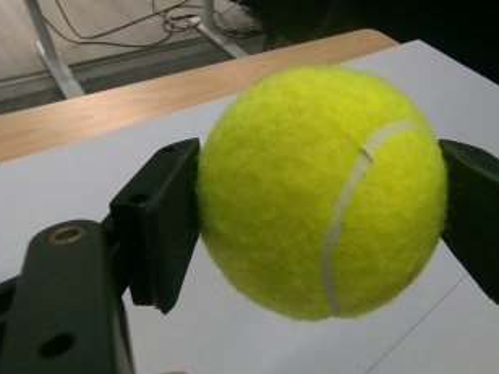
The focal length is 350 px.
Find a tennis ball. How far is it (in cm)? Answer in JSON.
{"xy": [321, 182], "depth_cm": 6.3}
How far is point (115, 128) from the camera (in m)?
0.37
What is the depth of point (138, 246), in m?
0.07
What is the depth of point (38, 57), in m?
1.60
